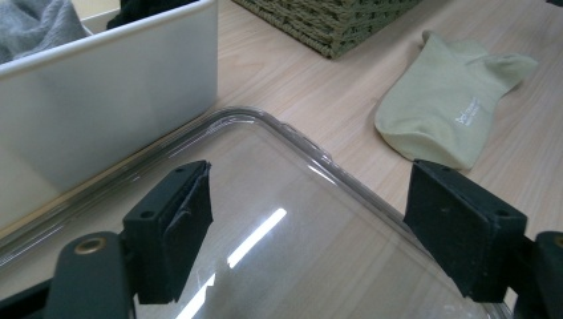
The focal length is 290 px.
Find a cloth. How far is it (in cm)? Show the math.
Location: (434, 114)
Endpoints: (407, 70), (492, 122)
Apparent span = √((492 - 407)² + (122 - 70)²) = 100 px
Physical span ≈ 7.7 cm
Distance from the camera = focal length × physical span / apparent span = 290 × 7.7 / 100 = 22.3 cm
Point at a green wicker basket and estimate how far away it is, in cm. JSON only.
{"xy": [331, 24], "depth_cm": 22.4}
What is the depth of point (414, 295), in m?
0.139
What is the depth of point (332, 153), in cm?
18.7
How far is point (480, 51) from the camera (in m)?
0.277
